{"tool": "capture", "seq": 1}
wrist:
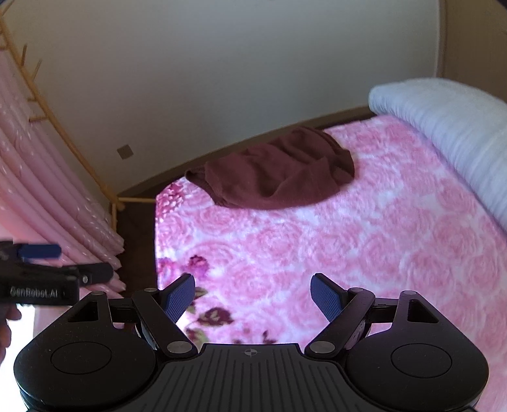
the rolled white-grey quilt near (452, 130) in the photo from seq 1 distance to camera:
18 in
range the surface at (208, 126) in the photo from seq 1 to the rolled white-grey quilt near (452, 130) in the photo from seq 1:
47 in
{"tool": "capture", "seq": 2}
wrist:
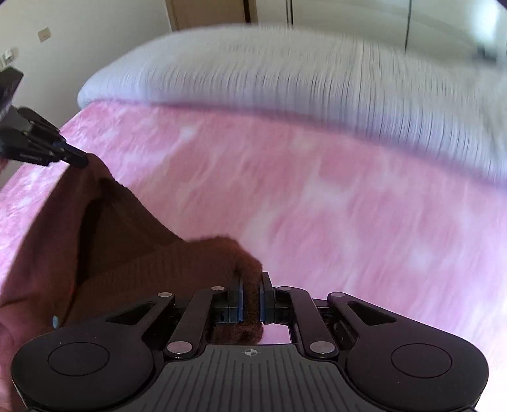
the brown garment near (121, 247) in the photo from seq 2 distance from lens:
10 in
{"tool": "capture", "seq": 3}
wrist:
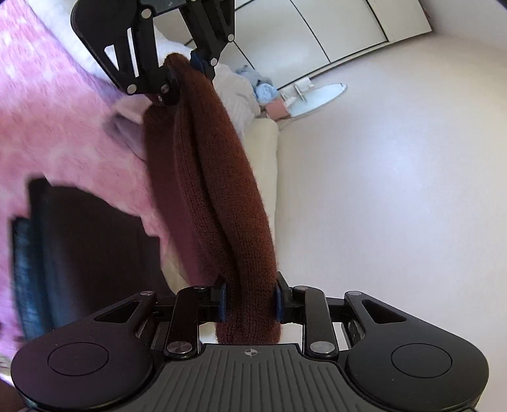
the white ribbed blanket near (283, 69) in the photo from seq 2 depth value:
19 in
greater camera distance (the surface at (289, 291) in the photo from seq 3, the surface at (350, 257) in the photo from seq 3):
the surface at (350, 257) in the photo from seq 3
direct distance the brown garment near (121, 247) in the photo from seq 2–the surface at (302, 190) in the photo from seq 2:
11 in
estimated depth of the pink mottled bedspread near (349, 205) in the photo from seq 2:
14 in
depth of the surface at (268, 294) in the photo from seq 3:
5 in
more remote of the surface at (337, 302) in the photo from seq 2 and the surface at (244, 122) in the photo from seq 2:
the surface at (244, 122) in the photo from seq 2
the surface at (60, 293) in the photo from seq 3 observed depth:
11 in
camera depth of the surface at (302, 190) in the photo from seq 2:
15 in
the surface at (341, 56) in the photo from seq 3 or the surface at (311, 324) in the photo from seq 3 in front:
the surface at (311, 324) in the photo from seq 3
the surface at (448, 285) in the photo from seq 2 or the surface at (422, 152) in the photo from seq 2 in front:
the surface at (448, 285) in the photo from seq 2
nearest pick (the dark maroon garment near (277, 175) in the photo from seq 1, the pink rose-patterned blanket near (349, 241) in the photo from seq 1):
the pink rose-patterned blanket
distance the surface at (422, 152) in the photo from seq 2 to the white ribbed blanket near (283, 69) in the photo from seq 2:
14 in
